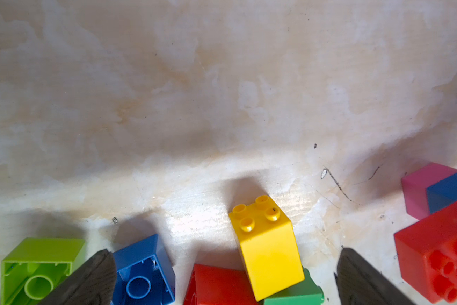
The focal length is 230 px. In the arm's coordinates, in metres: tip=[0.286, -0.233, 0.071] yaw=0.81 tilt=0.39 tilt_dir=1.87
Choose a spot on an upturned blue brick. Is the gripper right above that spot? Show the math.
Upturned blue brick: pixel (143, 276)
Going straight down, the gripper lands at: (203, 202)
Error right in the picture ≈ -0.037 m
Error up in the picture ≈ -0.028 m
Picture right, in the arm's axes = (cos(yaw), sin(yaw)) = (cos(0.81), sin(0.81)) = (0.689, 0.724)
Picture up, in the arm's axes = (-sin(yaw), cos(yaw)) = (-0.724, 0.689)
Move = error right × picture right + error up × picture up = -0.037 × (0.689, 0.724) + (-0.028) × (-0.724, 0.689) = (-0.005, -0.046) m
Target = tip + move = (0.286, -0.233) + (-0.005, -0.046) = (0.281, -0.279) m
Distance to move = √((-0.005)² + (-0.046)²) = 0.046 m
Lined up (within 0.02 m)? 0.046 ≥ 0.02, so no
